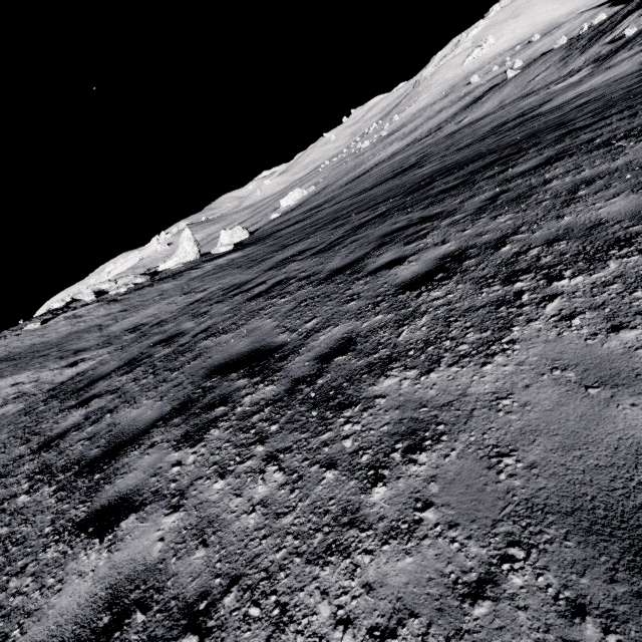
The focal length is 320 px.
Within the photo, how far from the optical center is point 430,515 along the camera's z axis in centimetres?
145

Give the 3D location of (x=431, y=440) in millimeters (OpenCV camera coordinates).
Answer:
(614, 664, 1779)

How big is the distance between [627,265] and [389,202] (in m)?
8.88

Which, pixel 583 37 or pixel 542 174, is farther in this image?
pixel 583 37

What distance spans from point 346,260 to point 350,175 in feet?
190

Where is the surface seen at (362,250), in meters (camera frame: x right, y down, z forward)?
(0.79, -1.34, 6.07)

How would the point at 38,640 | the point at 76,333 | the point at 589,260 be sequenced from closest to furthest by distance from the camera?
1. the point at 38,640
2. the point at 589,260
3. the point at 76,333

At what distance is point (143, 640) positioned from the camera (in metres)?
1.57

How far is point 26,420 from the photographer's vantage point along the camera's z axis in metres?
6.41

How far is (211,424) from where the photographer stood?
10.0 feet

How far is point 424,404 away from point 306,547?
3.40ft

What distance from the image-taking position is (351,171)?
63219 millimetres

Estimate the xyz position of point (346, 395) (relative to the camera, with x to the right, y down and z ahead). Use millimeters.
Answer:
(197, 577, 2477)

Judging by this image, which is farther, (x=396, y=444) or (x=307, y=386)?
(x=307, y=386)

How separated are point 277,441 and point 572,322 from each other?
7.05 ft

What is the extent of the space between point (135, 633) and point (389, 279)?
3750 mm

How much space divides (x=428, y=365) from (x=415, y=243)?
3.08 m

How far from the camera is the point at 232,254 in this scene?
1872 centimetres

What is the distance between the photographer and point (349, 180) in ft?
168

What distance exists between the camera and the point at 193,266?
20031 millimetres

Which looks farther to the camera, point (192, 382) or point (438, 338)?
point (192, 382)

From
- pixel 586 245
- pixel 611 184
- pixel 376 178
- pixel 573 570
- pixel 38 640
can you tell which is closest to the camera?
pixel 573 570

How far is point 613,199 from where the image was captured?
3195 mm
